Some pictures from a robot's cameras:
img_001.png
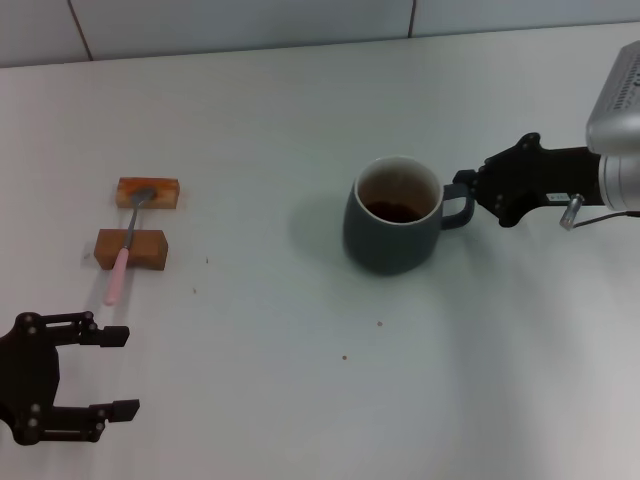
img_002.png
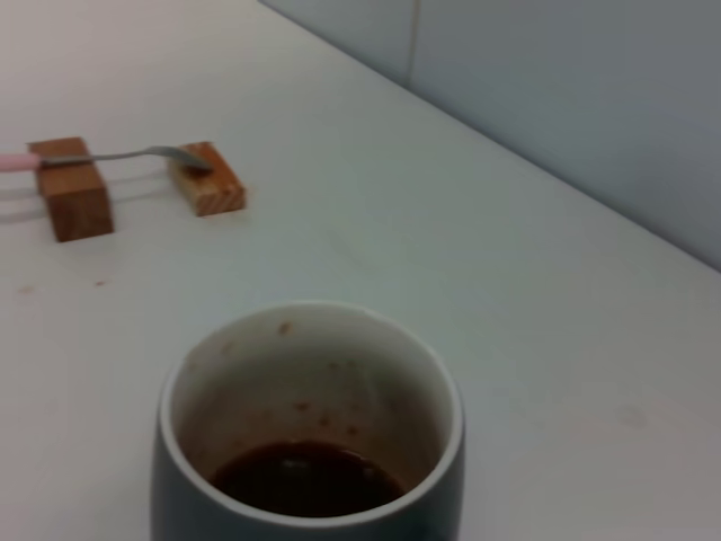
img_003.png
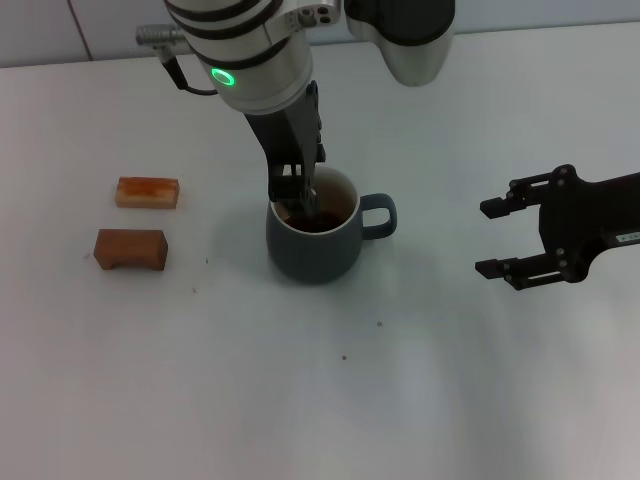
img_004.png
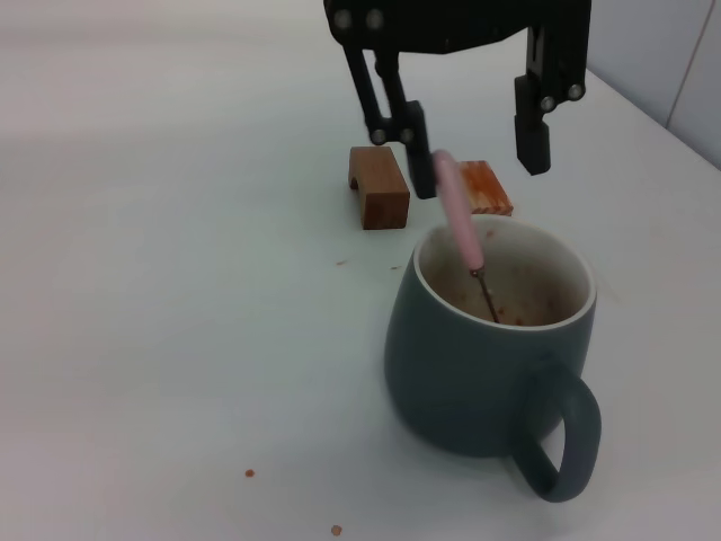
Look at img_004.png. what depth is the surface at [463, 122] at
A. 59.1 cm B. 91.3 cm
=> A
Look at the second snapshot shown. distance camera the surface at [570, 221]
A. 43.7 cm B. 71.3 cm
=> A
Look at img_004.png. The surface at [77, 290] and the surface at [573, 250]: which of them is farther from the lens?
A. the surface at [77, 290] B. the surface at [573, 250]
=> A
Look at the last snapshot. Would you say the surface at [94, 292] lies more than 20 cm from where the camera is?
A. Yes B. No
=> A
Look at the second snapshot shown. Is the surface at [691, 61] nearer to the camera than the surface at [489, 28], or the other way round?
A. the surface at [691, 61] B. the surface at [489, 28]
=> A
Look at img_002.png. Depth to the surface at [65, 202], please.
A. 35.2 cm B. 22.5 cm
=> A
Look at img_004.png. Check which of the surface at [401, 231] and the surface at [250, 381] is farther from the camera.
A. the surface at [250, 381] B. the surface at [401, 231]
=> B
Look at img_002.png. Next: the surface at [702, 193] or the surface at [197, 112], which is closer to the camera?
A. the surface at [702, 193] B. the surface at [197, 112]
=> A
